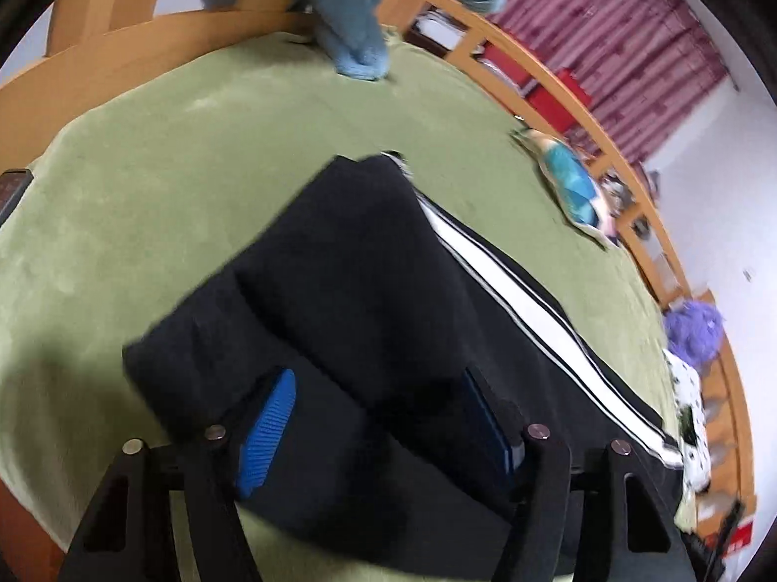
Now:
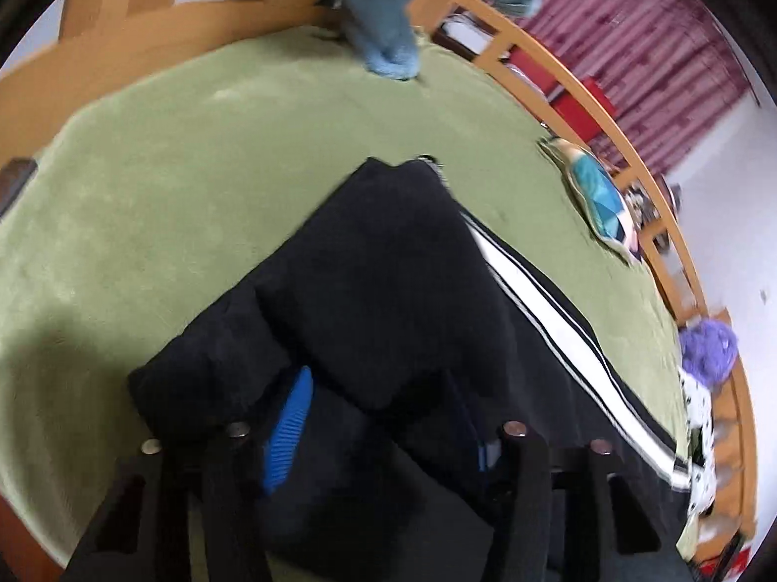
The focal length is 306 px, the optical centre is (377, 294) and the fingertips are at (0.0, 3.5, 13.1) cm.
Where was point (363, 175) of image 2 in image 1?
[329, 172]
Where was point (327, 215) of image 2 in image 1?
[298, 209]
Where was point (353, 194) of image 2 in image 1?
[321, 190]
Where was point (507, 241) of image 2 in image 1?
[476, 229]
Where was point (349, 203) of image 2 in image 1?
[318, 198]
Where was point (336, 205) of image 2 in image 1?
[306, 200]
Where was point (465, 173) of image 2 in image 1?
[438, 170]
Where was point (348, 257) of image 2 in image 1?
[319, 245]
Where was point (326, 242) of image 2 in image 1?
[299, 233]
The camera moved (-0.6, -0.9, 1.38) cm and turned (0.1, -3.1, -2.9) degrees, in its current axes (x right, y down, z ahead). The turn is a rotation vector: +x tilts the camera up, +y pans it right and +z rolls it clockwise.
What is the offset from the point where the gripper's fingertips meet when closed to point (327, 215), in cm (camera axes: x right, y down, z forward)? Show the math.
Same point in image 1: (298, 209)
Lens distortion: small
Without the rotation = (298, 209) rotated by (-0.1, 3.1, 2.9) degrees = (320, 207)
Parallax in y = 207 - 215 = -8 px, too small to triangulate
Depth ~ 16.2 cm
Right of the camera = (x - centre x) * depth / focal length = (327 - 377) * 16.2 / 306 = -2.6 cm
Down from the camera = (y - centre y) * depth / focal length = (215 - 294) * 16.2 / 306 = -4.2 cm
From the fingertips = (right, down, depth) - fingertips = (-2.6, -4.2, 16.2) - (0.0, 3.5, 13.1) = (-2.6, -7.7, 3.1) cm
Would closing now pinch that exact spot? no
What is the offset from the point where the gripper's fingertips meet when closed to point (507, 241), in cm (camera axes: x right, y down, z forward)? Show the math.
Same point in image 1: (476, 229)
Lens distortion: small
Without the rotation = (476, 229) rotated by (-0.1, 3.1, 2.9) degrees = (498, 234)
Parallax in x = 498 - 507 = -9 px, too small to triangulate
Depth ~ 28.2 cm
Right of the camera ~ 12.9 cm
Down from the camera ~ -5.3 cm
From the fingertips = (right, down, depth) - fingertips = (12.9, -5.3, 28.2) - (0.0, 3.5, 13.1) = (12.9, -8.8, 15.1) cm
Would closing now pinch that exact spot? no
